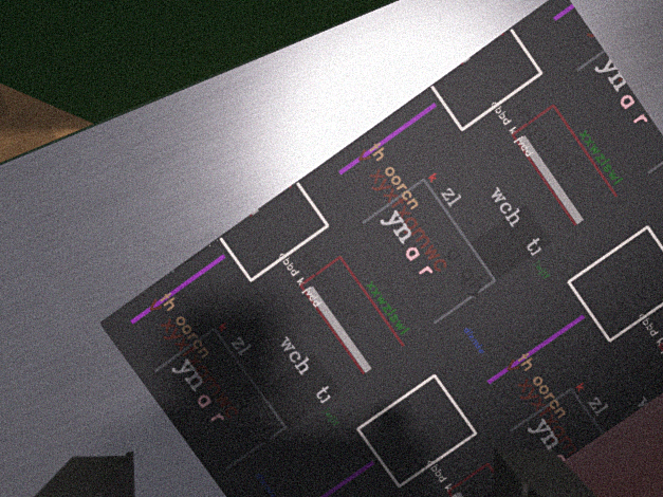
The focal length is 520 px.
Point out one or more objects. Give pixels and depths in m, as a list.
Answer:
- book [429,290]: 0.215 m

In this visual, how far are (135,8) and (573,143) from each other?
0.607 m

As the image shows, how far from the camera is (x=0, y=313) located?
0.237 metres

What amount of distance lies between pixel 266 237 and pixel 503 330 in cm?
10.6

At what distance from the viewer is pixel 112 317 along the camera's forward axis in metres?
0.217

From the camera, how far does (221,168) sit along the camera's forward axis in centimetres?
23.3

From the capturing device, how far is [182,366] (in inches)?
8.55

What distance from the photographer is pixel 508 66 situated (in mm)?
211

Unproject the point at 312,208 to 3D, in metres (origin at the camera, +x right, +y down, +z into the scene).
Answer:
(-0.008, -0.016, 0.214)

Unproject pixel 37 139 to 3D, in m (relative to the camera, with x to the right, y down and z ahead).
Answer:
(-0.570, -0.212, 0.999)

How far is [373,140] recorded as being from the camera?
213 millimetres

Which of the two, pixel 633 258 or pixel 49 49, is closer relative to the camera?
pixel 633 258

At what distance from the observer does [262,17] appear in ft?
2.633

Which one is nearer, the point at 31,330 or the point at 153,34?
the point at 31,330

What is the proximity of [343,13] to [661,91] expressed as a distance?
0.772 metres

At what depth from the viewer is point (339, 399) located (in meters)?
0.217

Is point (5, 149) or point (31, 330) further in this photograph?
point (5, 149)

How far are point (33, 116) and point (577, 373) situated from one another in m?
1.081
